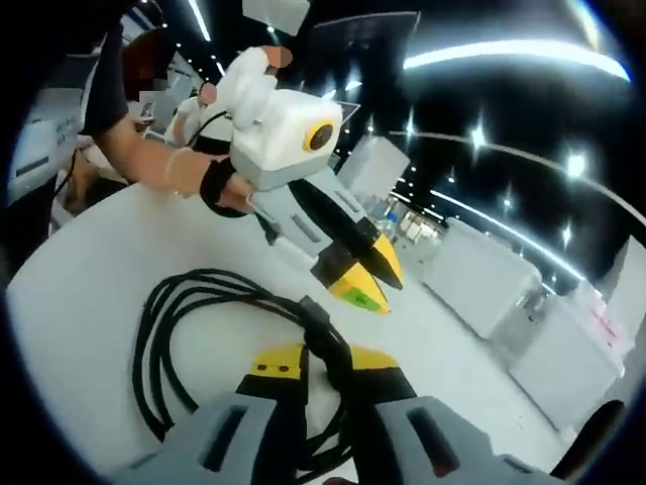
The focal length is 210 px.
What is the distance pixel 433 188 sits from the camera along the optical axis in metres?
4.870

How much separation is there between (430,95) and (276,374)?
3.562 m

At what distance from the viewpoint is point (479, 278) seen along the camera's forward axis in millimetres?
560

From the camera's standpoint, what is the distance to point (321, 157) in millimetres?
161

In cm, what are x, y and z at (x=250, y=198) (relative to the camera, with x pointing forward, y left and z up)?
(14.2, 5.8, 3.2)

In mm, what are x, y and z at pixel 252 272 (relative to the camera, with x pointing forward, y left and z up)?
(215, 85, -31)

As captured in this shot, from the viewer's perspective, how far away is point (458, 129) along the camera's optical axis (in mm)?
2645

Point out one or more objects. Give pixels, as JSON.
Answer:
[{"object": "black Velcro strap", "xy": [315, 308]}, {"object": "black data cable", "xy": [202, 333]}, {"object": "white round table", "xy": [80, 253]}]

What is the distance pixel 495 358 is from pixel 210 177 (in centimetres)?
74.7

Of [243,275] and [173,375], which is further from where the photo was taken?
[243,275]

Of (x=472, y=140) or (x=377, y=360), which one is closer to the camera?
(x=377, y=360)

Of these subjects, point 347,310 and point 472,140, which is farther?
point 472,140

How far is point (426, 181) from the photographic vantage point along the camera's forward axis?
490.2 centimetres

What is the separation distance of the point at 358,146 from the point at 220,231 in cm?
525.4

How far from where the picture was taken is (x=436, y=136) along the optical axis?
3.197 meters

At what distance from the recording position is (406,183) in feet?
16.779

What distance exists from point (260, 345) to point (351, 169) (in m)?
5.072

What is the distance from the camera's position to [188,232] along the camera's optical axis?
195 millimetres
